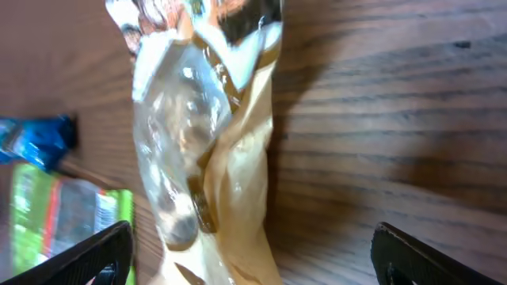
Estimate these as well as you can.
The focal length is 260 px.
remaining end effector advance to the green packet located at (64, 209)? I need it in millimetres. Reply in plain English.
Along where the gripper points, the separation between its tips and the green packet located at (64, 209) is 132 mm.
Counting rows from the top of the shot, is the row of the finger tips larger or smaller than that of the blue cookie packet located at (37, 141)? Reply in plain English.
The row number is larger for the finger tips.
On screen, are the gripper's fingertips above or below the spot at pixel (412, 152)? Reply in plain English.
In the image, the gripper's fingertips are below the spot at pixel (412, 152).
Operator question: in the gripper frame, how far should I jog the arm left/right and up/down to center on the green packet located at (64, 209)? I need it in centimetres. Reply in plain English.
Aligning the claw with the green packet located at (64, 209) in the gripper frame takes 18.9 cm to the left and 9.8 cm down.
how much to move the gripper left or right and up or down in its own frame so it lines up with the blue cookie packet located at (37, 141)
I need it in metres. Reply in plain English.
The in-plane displacement from the gripper axis to the blue cookie packet located at (37, 141) amounts to 0.207 m to the left and 0.031 m down.
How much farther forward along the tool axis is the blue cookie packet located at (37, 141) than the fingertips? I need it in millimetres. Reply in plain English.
In the gripper's forward direction, the gap from the tips to the blue cookie packet located at (37, 141) measures 150 mm.
